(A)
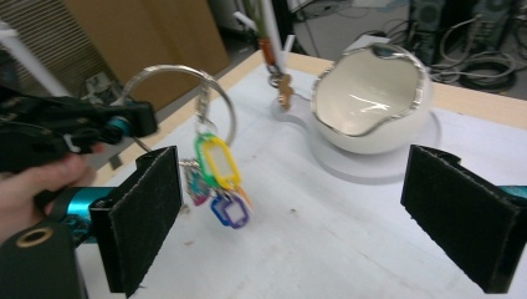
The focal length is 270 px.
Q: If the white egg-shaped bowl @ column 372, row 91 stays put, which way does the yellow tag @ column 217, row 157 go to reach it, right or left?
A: Right.
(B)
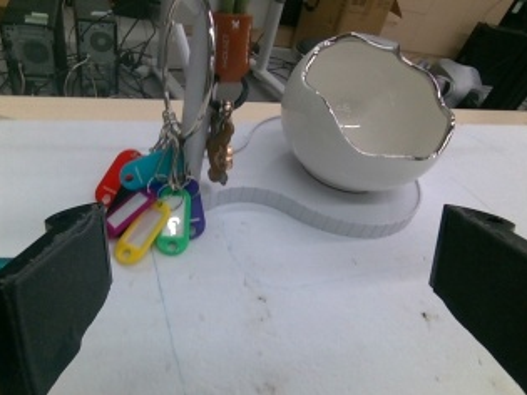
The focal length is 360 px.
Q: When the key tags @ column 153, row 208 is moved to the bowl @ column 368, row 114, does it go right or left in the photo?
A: Right.
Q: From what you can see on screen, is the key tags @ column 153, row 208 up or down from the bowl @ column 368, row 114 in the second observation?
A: Down.
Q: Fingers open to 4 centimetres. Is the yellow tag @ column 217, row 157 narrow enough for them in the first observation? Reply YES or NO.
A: YES.
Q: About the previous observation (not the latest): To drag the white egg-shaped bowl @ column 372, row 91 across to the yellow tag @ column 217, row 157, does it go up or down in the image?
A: Down.
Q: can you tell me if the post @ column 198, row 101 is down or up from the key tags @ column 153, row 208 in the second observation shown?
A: Up.
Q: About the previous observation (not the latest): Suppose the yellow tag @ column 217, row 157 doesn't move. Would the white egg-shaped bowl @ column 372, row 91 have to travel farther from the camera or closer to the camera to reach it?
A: Closer.
